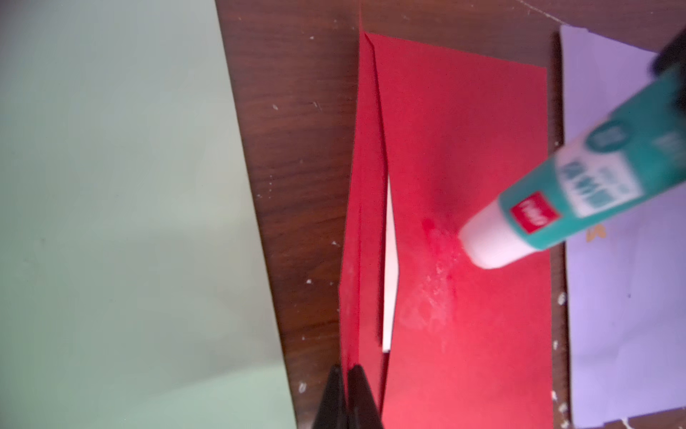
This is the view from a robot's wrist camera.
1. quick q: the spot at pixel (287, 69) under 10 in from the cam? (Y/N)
Y.
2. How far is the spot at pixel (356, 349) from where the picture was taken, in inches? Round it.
The camera is 4 in from the spot at pixel (356, 349).
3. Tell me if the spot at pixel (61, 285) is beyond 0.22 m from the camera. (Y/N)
N.
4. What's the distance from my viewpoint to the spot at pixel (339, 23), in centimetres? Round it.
Somewhere near 12 cm.
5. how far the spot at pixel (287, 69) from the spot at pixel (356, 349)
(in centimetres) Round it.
Close to 12 cm.
